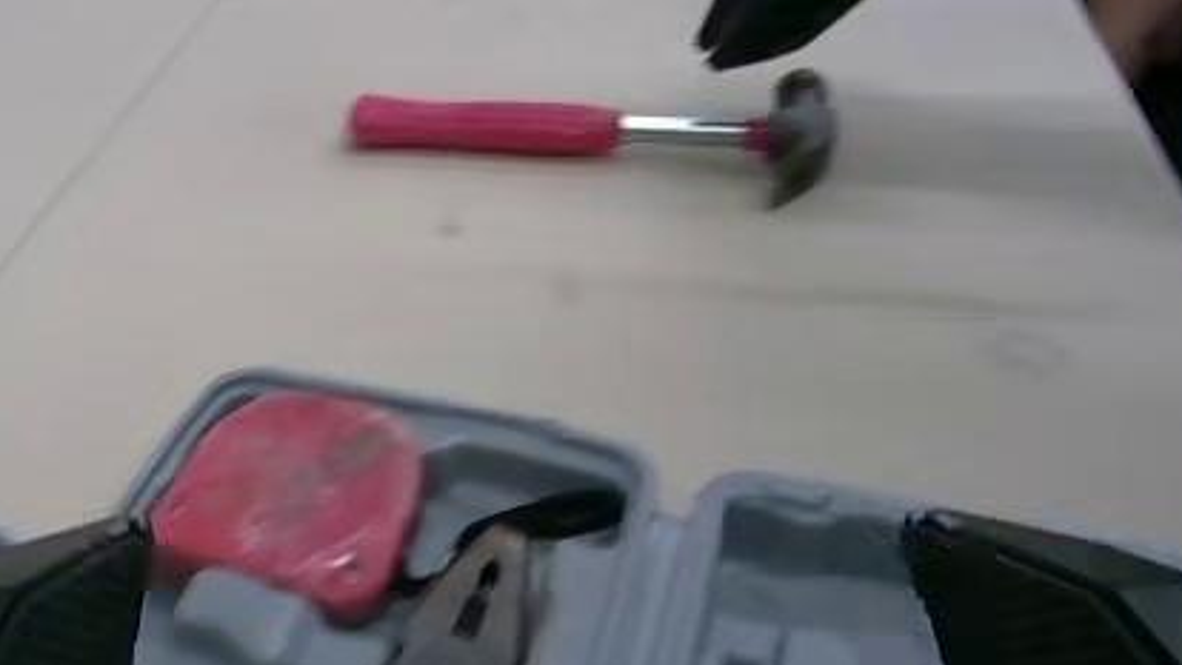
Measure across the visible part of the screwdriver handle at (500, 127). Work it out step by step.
True size ≈ 10.4 cm
Edges: (349, 121), (617, 132)
Size in the image = sqrt((617 - 349)^2 + (132 - 121)^2) = 268 px
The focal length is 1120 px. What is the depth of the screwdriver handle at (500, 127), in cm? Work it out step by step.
Distance from the camera = focal length * true size / size in the image = 1120 * 10.4 / 268 = 43.5 cm
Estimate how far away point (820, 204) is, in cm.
39.0
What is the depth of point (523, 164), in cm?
42.1
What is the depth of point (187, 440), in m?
0.29
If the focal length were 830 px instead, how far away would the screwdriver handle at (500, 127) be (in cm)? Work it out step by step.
Distance from the camera = focal length * true size / size in the image = 830 * 10.4 / 268 = 32.2 cm
